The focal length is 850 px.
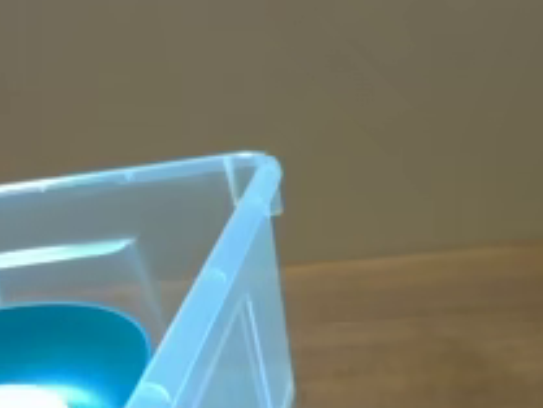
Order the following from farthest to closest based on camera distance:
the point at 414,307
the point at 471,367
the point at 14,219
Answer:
the point at 414,307
the point at 14,219
the point at 471,367

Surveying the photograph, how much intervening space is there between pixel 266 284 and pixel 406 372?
0.392ft

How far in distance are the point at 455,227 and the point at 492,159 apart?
0.059 metres

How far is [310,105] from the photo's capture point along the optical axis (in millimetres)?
606

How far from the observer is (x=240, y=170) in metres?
0.468

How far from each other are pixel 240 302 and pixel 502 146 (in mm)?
297

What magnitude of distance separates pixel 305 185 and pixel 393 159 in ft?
0.226

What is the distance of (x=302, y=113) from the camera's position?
610mm

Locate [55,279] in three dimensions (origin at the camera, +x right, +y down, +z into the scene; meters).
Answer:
(-0.119, 0.044, 0.504)

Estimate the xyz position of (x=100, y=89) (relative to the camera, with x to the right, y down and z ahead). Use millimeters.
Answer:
(-117, -79, 637)

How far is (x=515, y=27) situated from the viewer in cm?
55.3

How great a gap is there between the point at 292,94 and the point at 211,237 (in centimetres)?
16.1

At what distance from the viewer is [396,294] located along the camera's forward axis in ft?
1.869

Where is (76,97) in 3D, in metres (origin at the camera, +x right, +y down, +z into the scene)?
(-0.134, -0.074, 0.643)

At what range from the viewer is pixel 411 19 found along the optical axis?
56.7 centimetres

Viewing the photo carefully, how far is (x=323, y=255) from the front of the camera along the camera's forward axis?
25.59 inches

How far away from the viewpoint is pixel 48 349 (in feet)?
1.573

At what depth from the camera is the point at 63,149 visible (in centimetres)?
66.1

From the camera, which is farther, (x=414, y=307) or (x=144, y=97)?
(x=144, y=97)

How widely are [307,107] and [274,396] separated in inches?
9.56

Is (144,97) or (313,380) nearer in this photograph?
(313,380)

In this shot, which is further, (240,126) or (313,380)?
(240,126)

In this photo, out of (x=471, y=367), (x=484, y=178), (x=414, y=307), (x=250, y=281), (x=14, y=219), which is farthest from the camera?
(x=484, y=178)
